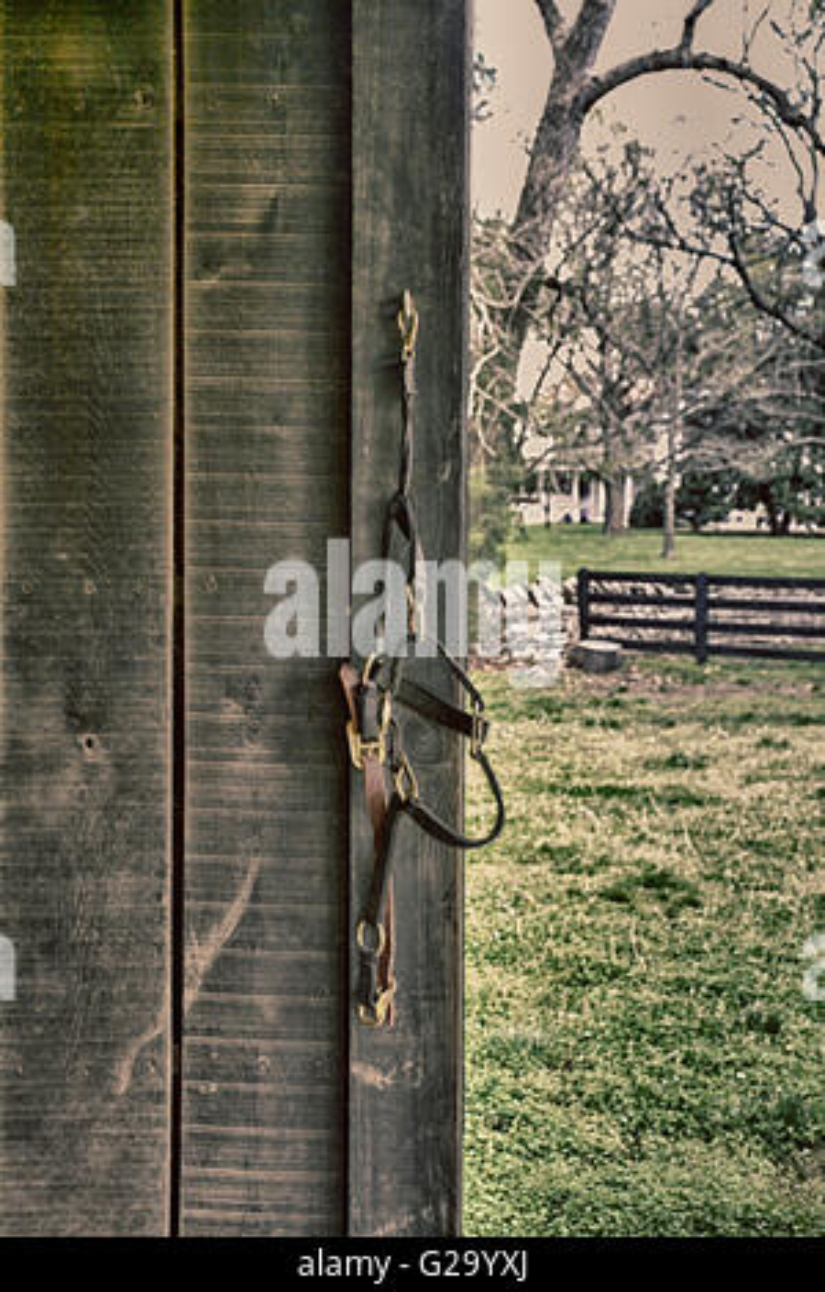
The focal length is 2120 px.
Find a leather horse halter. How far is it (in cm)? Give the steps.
Location: (386, 727)
Opposite edges: (391, 1023), (408, 292)
Span in the image = √((408 - 391)² + (1023 - 292)²) = 731 px
Actual span ≈ 90.0 cm
Distance = focal length · actual span / span in the image = 2120 · 90.0 / 731 = 261.0 cm
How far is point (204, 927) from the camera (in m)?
2.701
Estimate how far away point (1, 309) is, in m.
2.697
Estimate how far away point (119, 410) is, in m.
2.699
